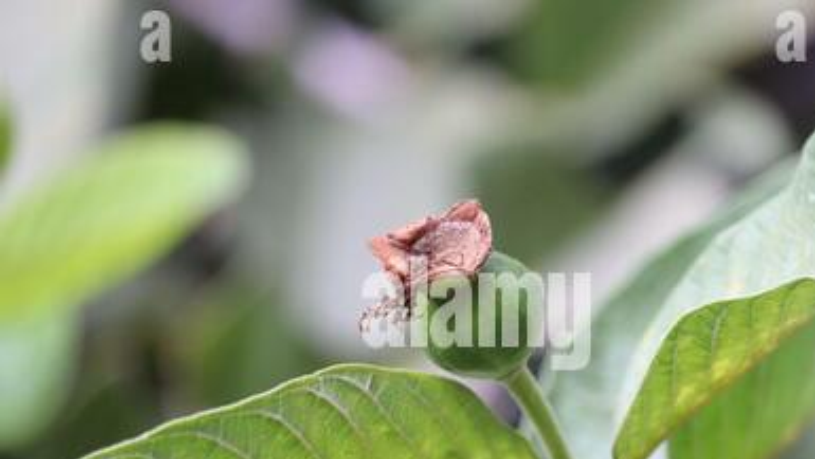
Please tell me the depth of the guava leaf at (595, 432) as seen from the camera. Report lengths in cm. Use a full sentence. -> The depth at the guava leaf at (595, 432) is 41.9 cm.
distance from camera to the unripe fruit at (483, 320), in cm? Use a full sentence. -> The z-distance from the camera to the unripe fruit at (483, 320) is 34.6 cm.
Give the depth of the dried brown calyx at (430, 252) relative to the camera. Report lengths in cm. Use a full sentence. -> The range from the camera to the dried brown calyx at (430, 252) is 34.3 cm.
Estimate the true distance between the dried brown calyx at (430, 252) and the unripe fruit at (483, 320). Report lengths in cm. Use a full sentence. -> Between the dried brown calyx at (430, 252) and the unripe fruit at (483, 320), the distance is 1.3 cm.
Q: distance between point (608, 386) and the guava leaf at (595, 432), in cm? Use a full sentence. -> The distance separating point (608, 386) and the guava leaf at (595, 432) is roughly 1.1 cm.
